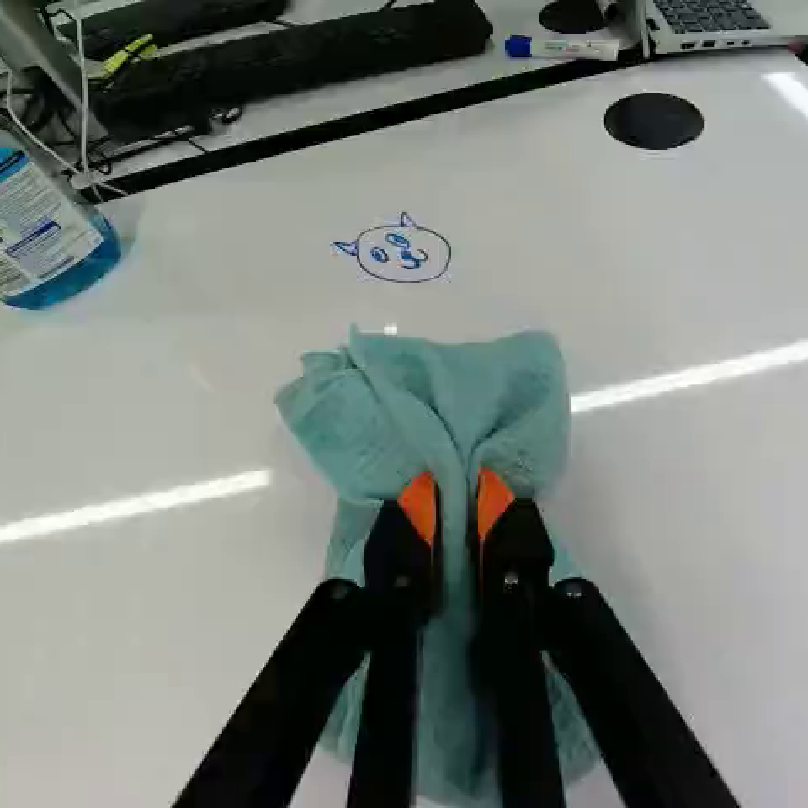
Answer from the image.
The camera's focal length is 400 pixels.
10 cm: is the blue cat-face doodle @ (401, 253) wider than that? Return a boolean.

False

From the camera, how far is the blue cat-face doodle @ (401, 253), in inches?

Approximately 13.3 in

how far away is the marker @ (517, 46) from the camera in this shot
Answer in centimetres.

Approximately 42.7 cm

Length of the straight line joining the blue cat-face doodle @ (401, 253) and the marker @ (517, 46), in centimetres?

Approximately 29.9 cm

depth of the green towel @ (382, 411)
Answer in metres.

Approximately 0.185 m

